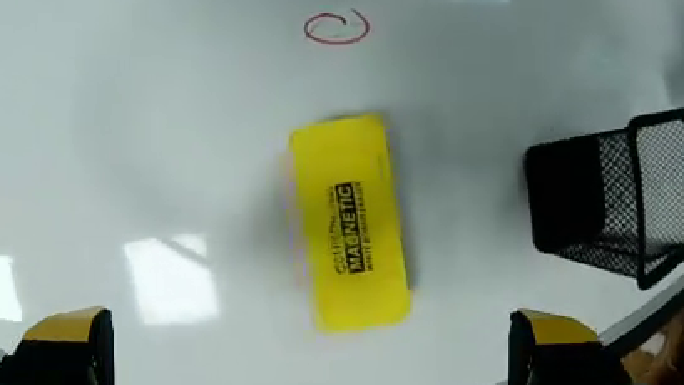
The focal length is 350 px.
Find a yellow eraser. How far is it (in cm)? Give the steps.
Position in the image: (342, 164)
Opposite edges: (303, 231), (397, 217)
Span in the image = sqrt((397 - 303)^2 + (231 - 217)^2) = 95 px
Real span ≈ 4.7 cm
Distance from the camera = focal length * real span / span in the image = 350 * 4.7 / 95 = 17.3 cm
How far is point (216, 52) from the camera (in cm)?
20.6
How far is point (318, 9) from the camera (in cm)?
20.8
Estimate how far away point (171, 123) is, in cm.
20.2
